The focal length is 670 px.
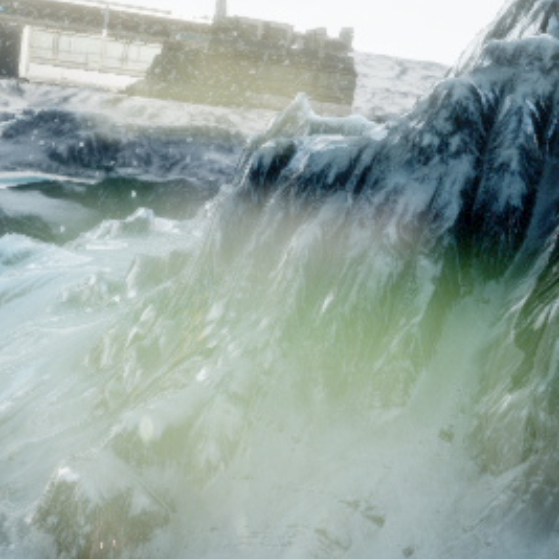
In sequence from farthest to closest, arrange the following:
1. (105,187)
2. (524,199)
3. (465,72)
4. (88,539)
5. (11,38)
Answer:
(11,38) → (105,187) → (465,72) → (524,199) → (88,539)

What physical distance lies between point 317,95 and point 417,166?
33.5 metres

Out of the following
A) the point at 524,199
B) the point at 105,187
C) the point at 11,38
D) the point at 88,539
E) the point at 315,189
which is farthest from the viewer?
the point at 11,38

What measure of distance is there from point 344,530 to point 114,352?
3.15m

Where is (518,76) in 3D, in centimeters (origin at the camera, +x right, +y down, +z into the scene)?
(198, -171, 550)

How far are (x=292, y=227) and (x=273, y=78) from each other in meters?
32.8

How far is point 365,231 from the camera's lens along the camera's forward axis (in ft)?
15.9

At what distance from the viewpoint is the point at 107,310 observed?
7427mm

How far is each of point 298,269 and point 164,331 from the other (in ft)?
4.77

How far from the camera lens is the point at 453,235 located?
4.57 m

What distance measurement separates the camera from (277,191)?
5.35 metres

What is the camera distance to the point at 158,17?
3597cm

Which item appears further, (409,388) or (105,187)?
(105,187)

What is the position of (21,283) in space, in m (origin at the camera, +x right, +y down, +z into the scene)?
(-3.31, 0.01, 8.52)

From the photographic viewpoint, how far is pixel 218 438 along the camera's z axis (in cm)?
435

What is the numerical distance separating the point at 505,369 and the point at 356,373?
89 centimetres

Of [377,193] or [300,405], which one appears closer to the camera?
[300,405]

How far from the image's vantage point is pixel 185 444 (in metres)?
4.39

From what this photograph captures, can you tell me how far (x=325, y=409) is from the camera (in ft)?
14.6

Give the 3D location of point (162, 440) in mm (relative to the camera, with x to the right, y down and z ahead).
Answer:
(-733, 949, 4315)

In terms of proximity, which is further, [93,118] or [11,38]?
[11,38]

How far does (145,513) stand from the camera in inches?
163

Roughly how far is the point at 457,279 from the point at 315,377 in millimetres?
1147
